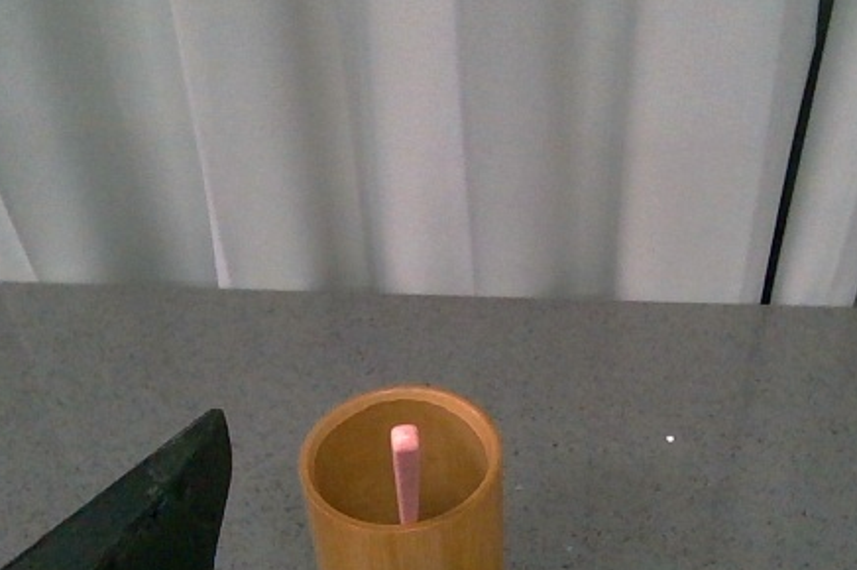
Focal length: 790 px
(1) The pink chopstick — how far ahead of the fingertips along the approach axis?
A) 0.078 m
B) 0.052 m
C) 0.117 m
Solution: A
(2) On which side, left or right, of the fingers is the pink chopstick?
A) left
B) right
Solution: A
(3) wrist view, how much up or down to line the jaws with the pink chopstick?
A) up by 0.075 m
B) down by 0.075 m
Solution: B
